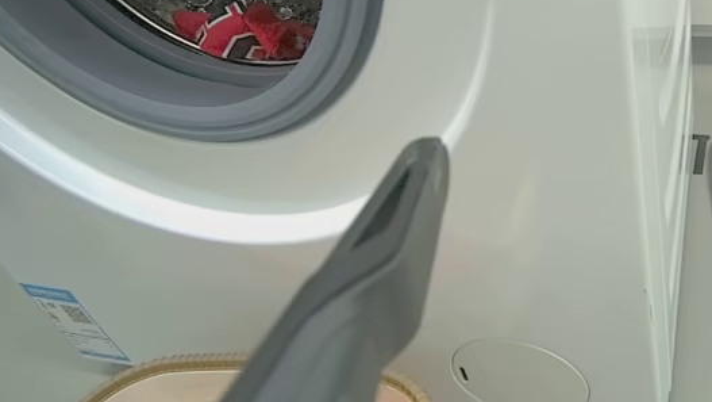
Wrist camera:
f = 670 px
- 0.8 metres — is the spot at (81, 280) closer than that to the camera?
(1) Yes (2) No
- 1
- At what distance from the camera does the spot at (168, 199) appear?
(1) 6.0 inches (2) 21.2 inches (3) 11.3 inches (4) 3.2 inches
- 2
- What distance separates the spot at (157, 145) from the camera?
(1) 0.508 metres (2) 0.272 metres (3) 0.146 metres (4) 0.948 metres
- 1
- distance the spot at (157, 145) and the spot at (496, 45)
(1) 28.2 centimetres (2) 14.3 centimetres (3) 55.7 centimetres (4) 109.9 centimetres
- 1
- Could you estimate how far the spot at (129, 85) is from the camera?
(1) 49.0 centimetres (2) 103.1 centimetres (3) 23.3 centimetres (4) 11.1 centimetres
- 1
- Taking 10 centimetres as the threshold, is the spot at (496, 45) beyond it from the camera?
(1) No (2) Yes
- 2
